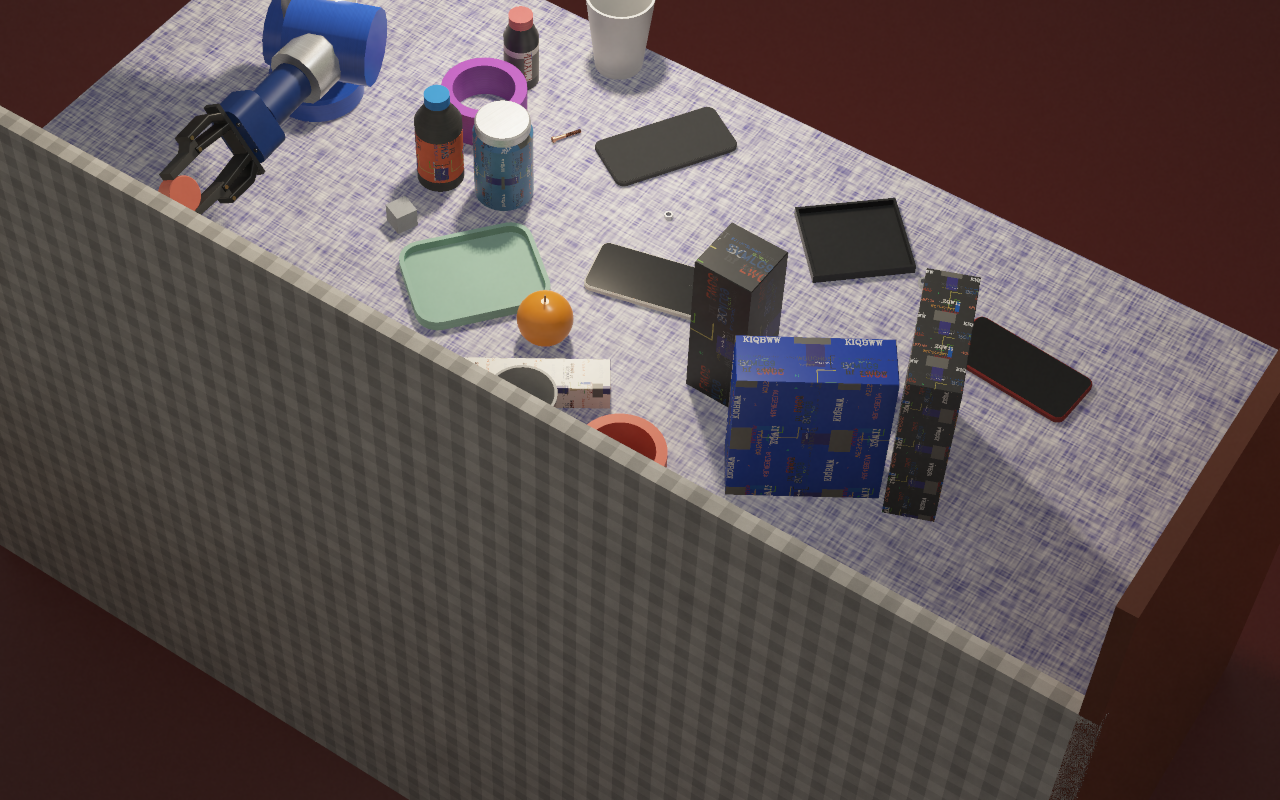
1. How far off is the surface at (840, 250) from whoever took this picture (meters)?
2.74m or so.
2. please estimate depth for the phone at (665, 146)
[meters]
Depth: 2.83m.
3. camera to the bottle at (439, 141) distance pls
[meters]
Its depth is about 2.72m.
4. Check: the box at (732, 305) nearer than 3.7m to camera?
Yes
